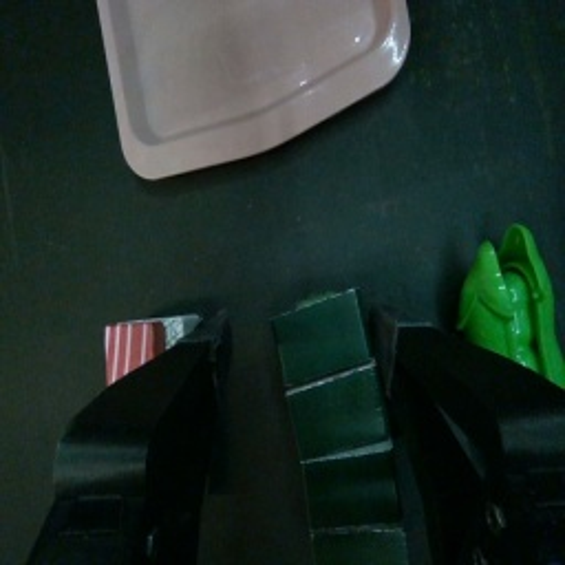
Point to the pink slab, then give the depth in centimeters. (Use "NOT_FOUND" if it's out of view.)
(248, 80), 17.8 centimeters
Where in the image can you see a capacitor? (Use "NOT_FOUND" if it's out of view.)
NOT_FOUND
Find the depth of the spot at pixel (14, 502). Answer in centimeters.
19.2 centimeters
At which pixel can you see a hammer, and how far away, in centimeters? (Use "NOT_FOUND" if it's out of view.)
NOT_FOUND
